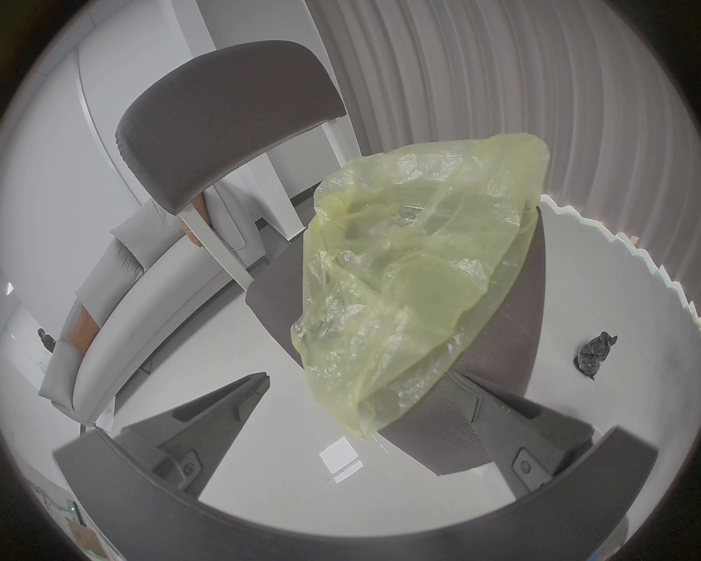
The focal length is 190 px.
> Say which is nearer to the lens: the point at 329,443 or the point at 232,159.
the point at 232,159
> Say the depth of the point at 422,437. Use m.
roughly 0.108 m
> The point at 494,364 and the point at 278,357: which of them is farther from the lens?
the point at 278,357
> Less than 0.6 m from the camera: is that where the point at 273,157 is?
no
